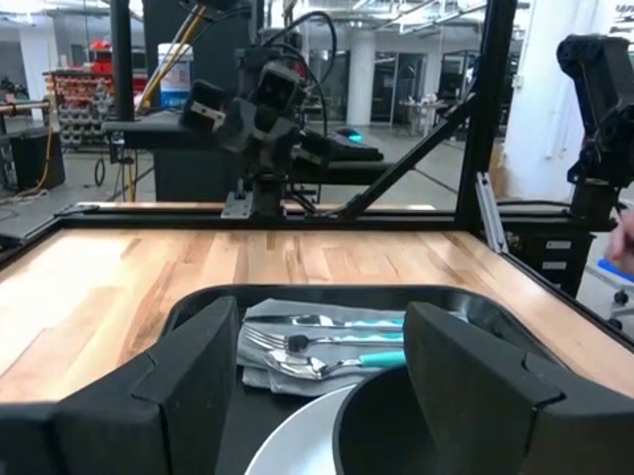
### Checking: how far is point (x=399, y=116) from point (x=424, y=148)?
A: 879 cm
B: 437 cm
B

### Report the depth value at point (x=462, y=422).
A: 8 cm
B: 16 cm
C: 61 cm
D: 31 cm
A

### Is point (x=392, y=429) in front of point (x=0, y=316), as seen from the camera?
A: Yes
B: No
A

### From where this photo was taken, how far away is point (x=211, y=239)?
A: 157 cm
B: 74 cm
B

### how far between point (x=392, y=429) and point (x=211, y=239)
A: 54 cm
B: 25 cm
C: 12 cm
A

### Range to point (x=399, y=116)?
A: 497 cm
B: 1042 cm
A

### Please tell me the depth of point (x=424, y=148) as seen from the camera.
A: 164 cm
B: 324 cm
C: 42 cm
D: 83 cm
D

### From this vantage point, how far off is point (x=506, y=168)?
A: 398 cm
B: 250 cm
A

